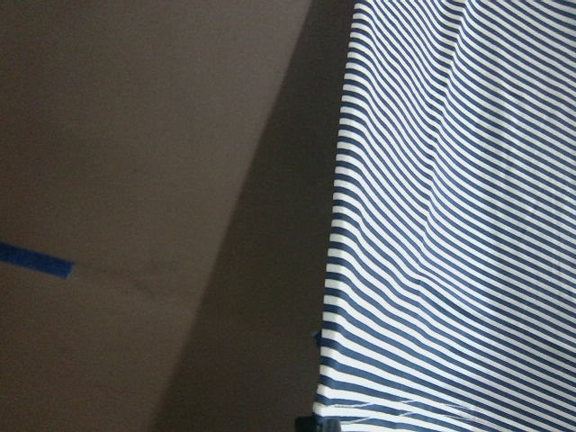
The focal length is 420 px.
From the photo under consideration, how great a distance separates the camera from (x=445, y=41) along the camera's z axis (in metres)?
0.314

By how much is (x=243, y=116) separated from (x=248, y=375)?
0.177 meters

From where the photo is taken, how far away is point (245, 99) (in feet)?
0.943

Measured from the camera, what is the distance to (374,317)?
22.3cm

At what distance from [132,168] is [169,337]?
113 mm

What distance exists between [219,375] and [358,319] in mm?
120

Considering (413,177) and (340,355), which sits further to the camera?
(413,177)

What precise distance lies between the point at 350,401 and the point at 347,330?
0.033 meters

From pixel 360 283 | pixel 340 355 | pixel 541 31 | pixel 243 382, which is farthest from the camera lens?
pixel 541 31

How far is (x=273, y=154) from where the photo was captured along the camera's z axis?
29.0cm

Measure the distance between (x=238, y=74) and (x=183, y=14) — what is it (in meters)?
0.053

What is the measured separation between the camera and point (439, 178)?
29.8cm

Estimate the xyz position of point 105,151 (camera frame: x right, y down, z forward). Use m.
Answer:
(-0.117, -0.043, 0.268)

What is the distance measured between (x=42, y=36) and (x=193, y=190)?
0.134 metres

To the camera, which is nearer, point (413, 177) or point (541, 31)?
point (413, 177)

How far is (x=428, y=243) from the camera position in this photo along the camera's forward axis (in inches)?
10.98

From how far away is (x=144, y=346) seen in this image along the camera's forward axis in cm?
27.0

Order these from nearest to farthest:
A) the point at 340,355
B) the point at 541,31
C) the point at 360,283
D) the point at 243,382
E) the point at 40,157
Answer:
1. the point at 340,355
2. the point at 360,283
3. the point at 40,157
4. the point at 243,382
5. the point at 541,31

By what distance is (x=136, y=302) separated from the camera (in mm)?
268

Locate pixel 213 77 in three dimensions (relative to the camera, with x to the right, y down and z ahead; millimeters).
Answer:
(-51, -95, 284)

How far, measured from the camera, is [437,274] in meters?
0.281

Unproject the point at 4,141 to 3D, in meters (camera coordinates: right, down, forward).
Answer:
(-0.174, -0.047, 0.256)
